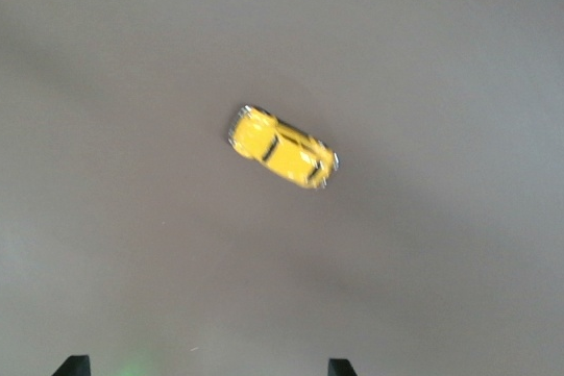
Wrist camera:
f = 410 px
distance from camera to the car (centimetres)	38.4
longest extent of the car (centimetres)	11.2
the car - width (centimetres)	4.8
